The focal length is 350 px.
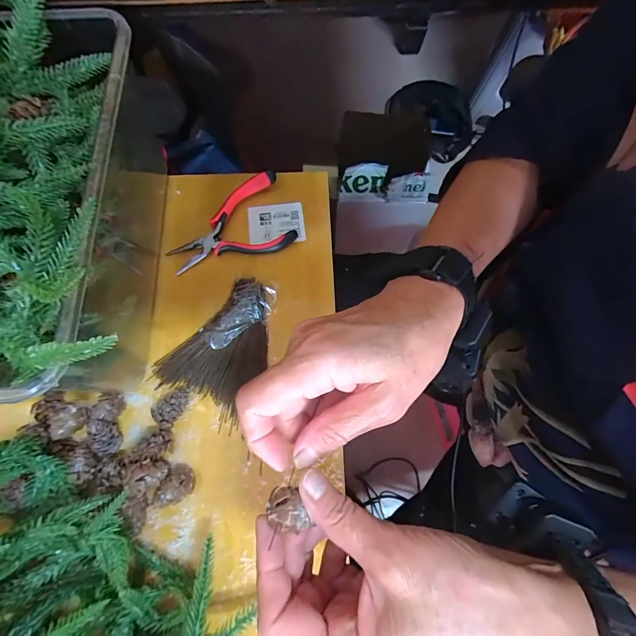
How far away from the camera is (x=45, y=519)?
0.220m

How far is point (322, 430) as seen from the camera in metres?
0.182

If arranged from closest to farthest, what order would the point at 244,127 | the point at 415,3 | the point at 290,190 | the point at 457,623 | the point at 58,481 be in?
the point at 457,623
the point at 58,481
the point at 415,3
the point at 290,190
the point at 244,127

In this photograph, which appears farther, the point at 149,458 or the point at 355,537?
the point at 149,458

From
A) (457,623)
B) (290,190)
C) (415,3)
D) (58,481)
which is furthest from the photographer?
(290,190)

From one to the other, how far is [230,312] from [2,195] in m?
0.173

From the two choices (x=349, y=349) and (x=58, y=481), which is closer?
(x=349, y=349)

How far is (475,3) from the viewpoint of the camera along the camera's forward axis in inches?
11.59

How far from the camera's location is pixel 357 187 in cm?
68.1

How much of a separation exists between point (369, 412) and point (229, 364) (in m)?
0.181

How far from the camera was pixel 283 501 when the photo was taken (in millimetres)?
177

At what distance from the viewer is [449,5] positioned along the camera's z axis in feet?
0.959

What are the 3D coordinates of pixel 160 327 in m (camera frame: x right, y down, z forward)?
(-0.153, 0.009, 0.336)

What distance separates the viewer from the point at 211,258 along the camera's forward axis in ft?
1.189

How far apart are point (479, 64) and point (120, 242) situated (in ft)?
4.082

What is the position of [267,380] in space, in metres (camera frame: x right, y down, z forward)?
(-0.025, 0.031, 0.172)

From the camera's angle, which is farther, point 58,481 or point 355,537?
point 58,481

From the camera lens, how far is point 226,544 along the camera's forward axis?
27.7 centimetres

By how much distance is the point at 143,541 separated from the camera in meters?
0.275

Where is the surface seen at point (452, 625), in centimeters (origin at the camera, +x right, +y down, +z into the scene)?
(5.6, 12.9, 14.5)

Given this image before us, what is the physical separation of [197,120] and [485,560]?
77.6cm

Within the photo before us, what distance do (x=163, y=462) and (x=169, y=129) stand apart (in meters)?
0.606
